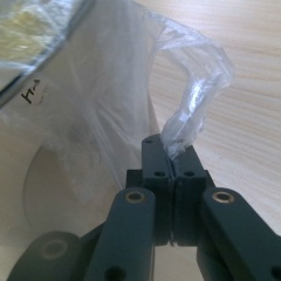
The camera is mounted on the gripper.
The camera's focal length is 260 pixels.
The scene depth at the bag at 191,105 is five inches.
The estimated depth of point 40,83 from the camera is eight inches.
The distance from the camera to point 41,126 is nine inches.
From where the picture was taken, point 191,165 is about three inches away.
The distance from the camera to point 156,196 is three inches.
The scene depth at point 247,54 is ten inches.
The camera is separated from point 44,178 by nine inches.
